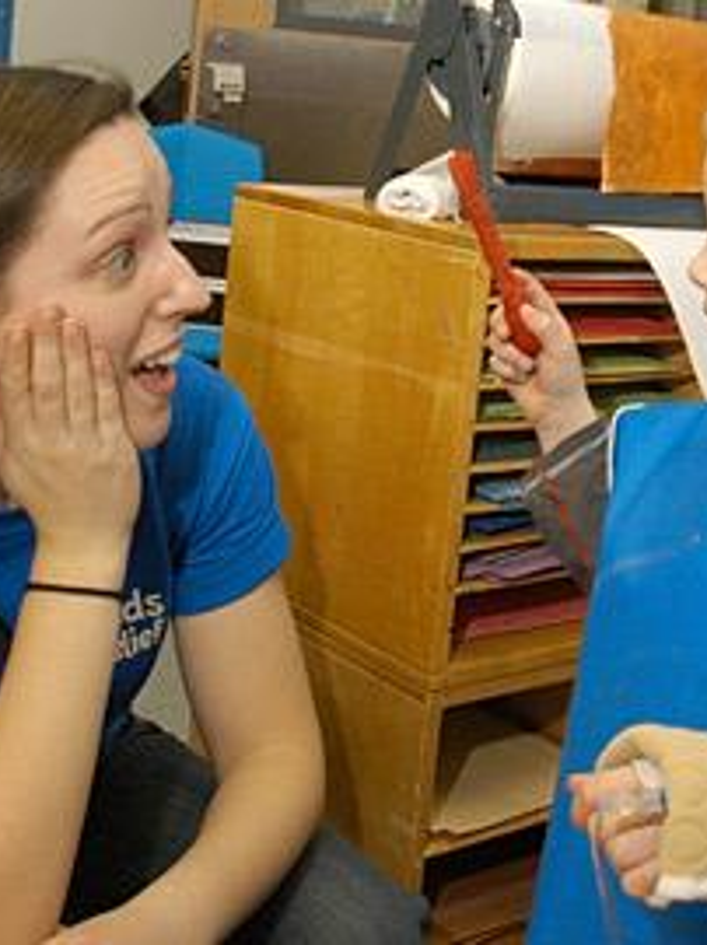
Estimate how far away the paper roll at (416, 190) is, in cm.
140.7
